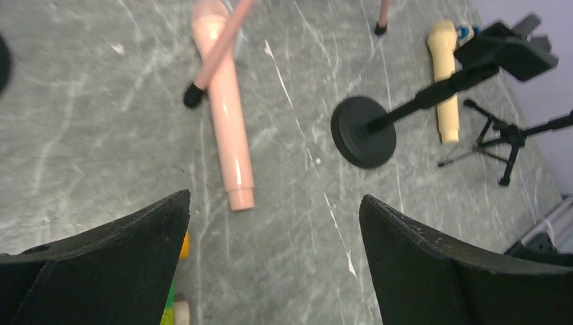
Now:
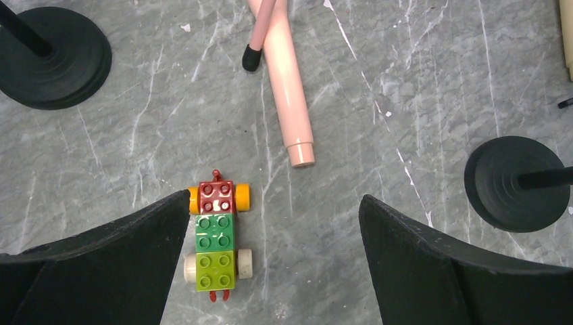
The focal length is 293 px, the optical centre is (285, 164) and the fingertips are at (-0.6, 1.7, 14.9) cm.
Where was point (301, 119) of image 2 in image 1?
[243, 163]
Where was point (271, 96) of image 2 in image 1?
[212, 135]
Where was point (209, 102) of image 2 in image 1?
[142, 136]
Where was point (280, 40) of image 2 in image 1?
[226, 80]
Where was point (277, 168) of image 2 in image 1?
[215, 211]
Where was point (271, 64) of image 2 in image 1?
[216, 103]
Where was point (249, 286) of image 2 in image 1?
out of view
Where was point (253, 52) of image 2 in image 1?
[197, 88]
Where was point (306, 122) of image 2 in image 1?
[248, 165]
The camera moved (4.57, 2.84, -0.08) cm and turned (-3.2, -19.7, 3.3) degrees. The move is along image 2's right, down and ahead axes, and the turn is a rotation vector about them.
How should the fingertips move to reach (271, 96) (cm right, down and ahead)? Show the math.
Match in image 1: (212, 135)
Lens distortion: small
Without the rotation = (212, 135) rotated by (3.2, 19.7, -3.3) degrees = (312, 120)
Shift in x = 312 - 271 = 41 px
Pixels from centre = 312 - 285 = 27 px
Depth = (focal length · move right - pixels from centre · move ahead) / shift = (293 · 4.57 - 27 · (-0.08)) / 41 = (1339.01 - (-2.16)) / 41 = 1341.17 / 41 = 32.7 cm
Right of the camera = (x - centre x) · depth / focal length = (271 - 285) · 32.7 / 293 = -1.6 cm
Down from the camera = (y - centre y) · depth / focal length = (96 - 164) · 32.7 / 293 = -7.6 cm
From the fingertips = (right, down, depth) - fingertips = (-1.6, -7.6, 32.7) - (-0.6, 1.7, 14.9) = (-1.0, -9.3, 17.8) cm
Would closing now pinch that exact spot? no
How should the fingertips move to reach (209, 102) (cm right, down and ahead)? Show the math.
Match in image 1: (142, 136)
Lens distortion: small
Without the rotation = (142, 136) rotated by (3.2, 19.7, -3.3) degrees = (250, 128)
Shift in x = 250 - 209 = 41 px
Pixels from centre = 250 - 285 = -35 px
Depth = (focal length · move right - pixels from centre · move ahead) / shift = (293 · 4.57 - (-35) · (-0.08)) / 41 = (1339.01 - 2.8) / 41 = 1336.21 / 41 = 32.6 cm
Right of the camera = (x - centre x) · depth / focal length = (209 - 285) · 32.6 / 293 = -8.5 cm
Down from the camera = (y - centre y) · depth / focal length = (102 - 164) · 32.6 / 293 = -6.9 cm
From the fingertips = (right, down, depth) - fingertips = (-8.5, -6.9, 32.6) - (-0.6, 1.7, 14.9) = (-7.9, -8.6, 17.7) cm
Would closing now pinch that exact spot? no
